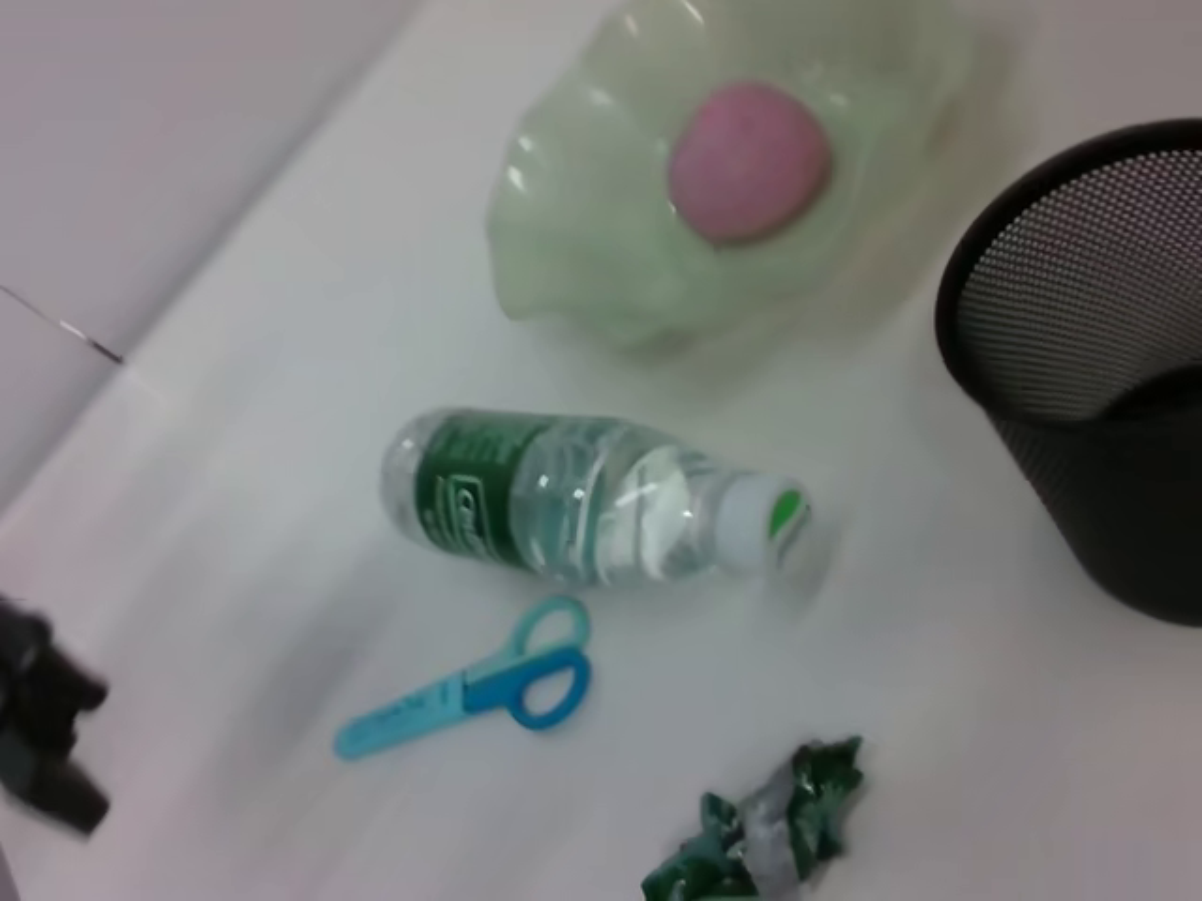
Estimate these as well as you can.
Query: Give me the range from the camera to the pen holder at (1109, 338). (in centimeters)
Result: about 30.7 cm
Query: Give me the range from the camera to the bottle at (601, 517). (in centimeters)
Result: about 37.2 cm
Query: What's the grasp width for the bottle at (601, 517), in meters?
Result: about 0.058 m
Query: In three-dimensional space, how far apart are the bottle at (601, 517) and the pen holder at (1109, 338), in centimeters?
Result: about 16.0 cm
